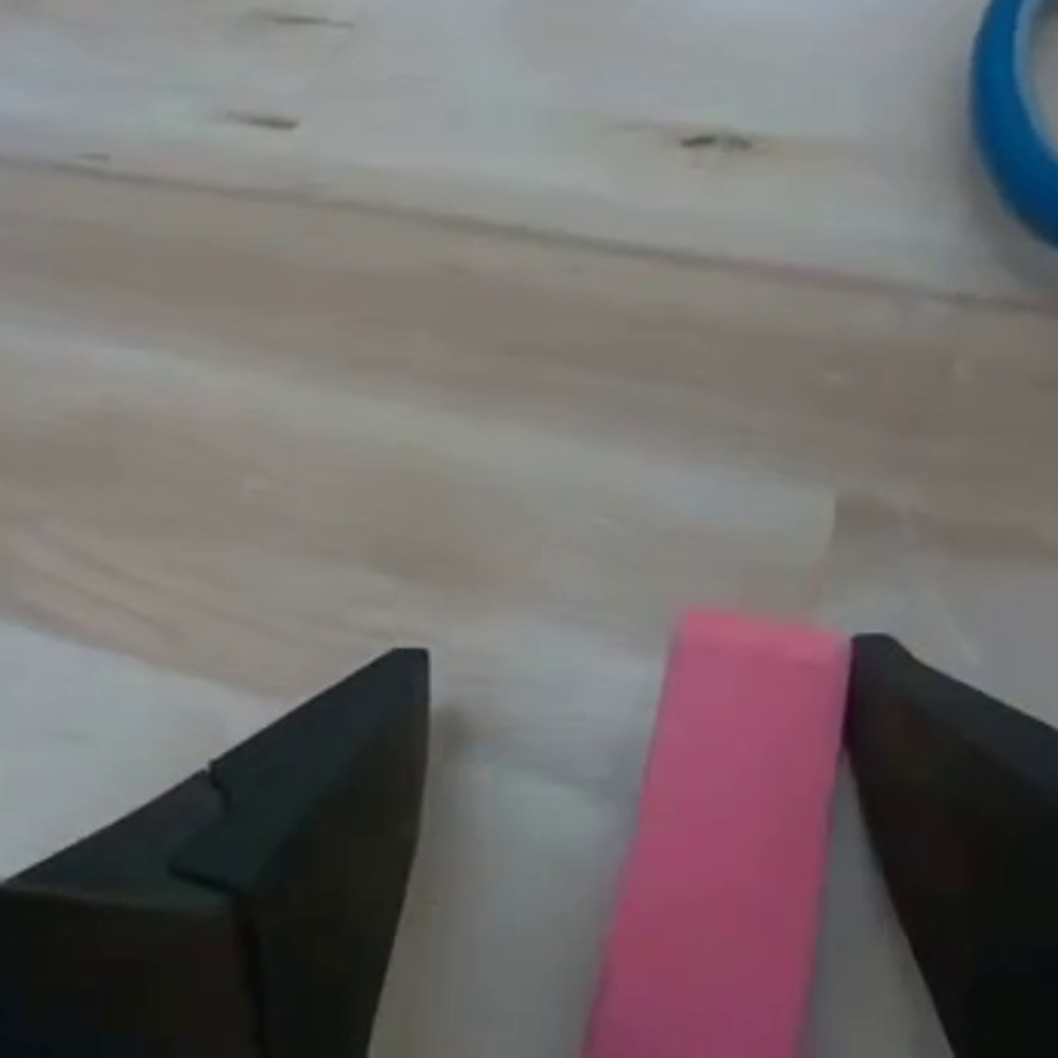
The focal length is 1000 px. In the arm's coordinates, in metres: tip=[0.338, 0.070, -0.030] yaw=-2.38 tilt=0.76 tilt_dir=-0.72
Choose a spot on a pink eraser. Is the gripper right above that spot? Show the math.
Pink eraser: at (720, 830)
Spot straight below the gripper: (639, 682)
Offset right in the image ≈ 0.006 m
Offset up in the image ≈ -0.017 m
Image right, in the arm's axes = (cos(yaw), sin(yaw)) = (cos(-2.38), sin(-2.38)) = (-0.724, -0.690)
Image up, in the arm's axes = (-sin(yaw), cos(yaw)) = (0.690, -0.724)
Move = offset right * image right + offset up * image up = 0.006 * (-0.724, -0.690) + (-0.017) * (0.690, -0.724) = (-0.016, 0.008) m
New position = tip + move = (0.338, 0.070) + (-0.016, 0.008) = (0.322, 0.078) m
Length of the move = sqrt((-0.016)^2 + 0.008^2) = 0.018 m
Lined up (within 0.02 m)? 0.018 < 0.02, so yes
